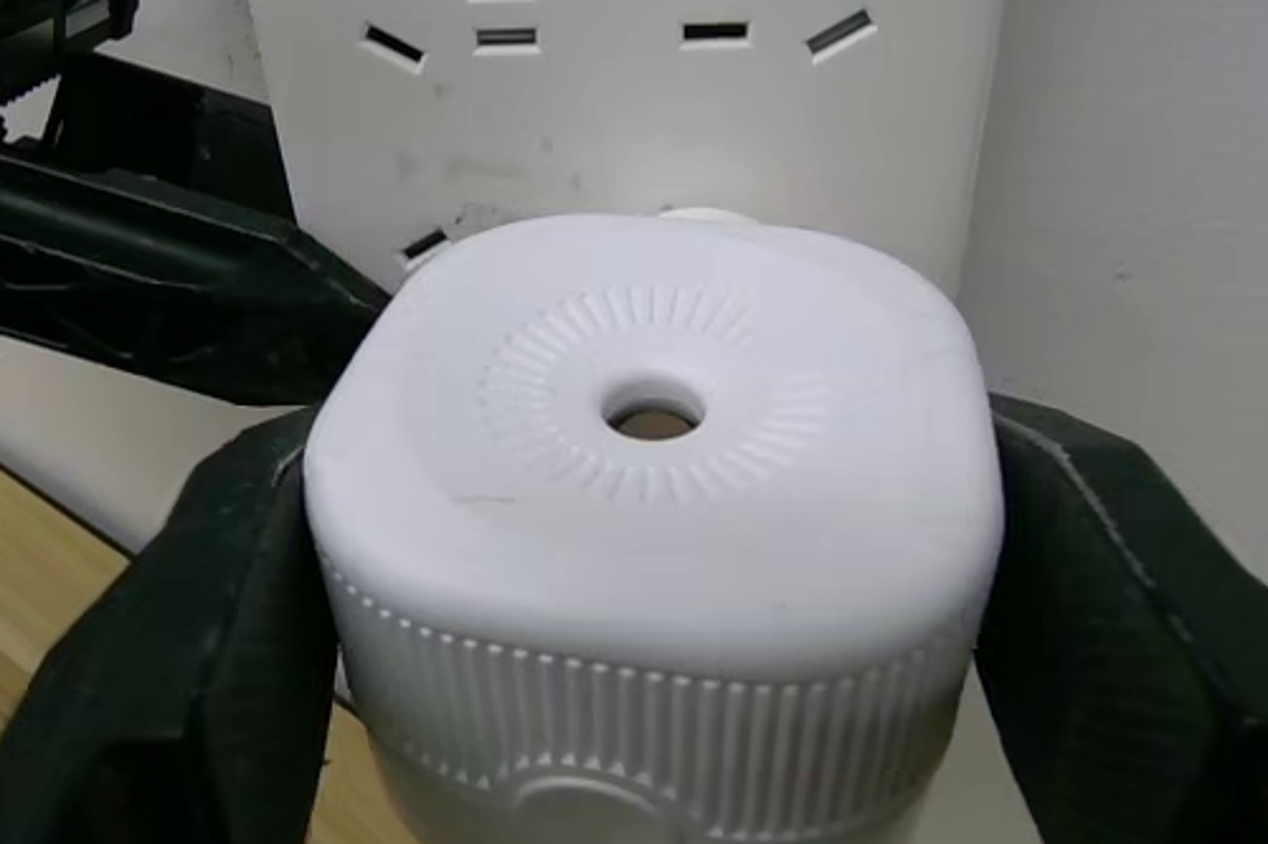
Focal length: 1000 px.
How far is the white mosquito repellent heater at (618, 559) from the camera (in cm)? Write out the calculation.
True span ≈ 5.0 cm
Opposite edges: (308, 505), (980, 622)
Apparent span = √((980 − 308)² + (622 − 505)²) = 682 px
Depth = focal length × true span / apparent span = 1000 × 5.0 / 682 = 7.3 cm
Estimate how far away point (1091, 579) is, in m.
0.071
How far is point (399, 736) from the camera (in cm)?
7.5
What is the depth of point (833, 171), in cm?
11.7
